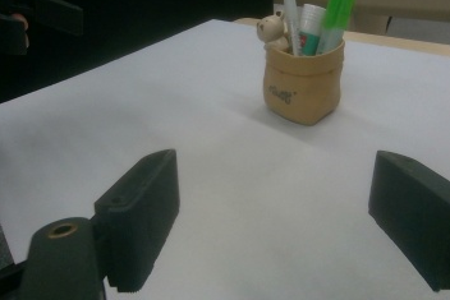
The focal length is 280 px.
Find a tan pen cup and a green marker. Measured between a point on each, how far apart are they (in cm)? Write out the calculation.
Tan pen cup: at (301, 82), depth ≈ 26.3 cm
Green marker: at (334, 24), depth ≈ 25.3 cm
Difference across the image ≈ 5.8 cm
Depth difference = 26.3 − 25.3 = 1.0 cm
Total distance = √(difference across the image² + depth difference²) = √(5.8² + 1.0²) = 5.9 cm
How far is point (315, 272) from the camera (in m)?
0.178
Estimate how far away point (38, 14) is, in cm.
24.9
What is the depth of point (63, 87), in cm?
44.5
